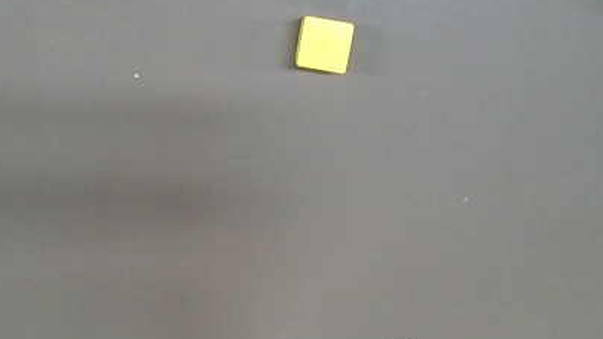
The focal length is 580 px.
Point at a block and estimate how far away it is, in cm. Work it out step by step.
Position in the image: (326, 46)
Edge pixels: (296, 41), (350, 50)
Size in pixels = √((350 - 296)² + (50 - 41)²) = 55 px
Physical size ≈ 5.4 cm
Depth = focal length · physical size / size in pixels = 580 · 5.4 / 55 = 56.9 cm
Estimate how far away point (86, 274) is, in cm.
67.8
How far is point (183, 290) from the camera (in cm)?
67.7
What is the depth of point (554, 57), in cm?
59.9
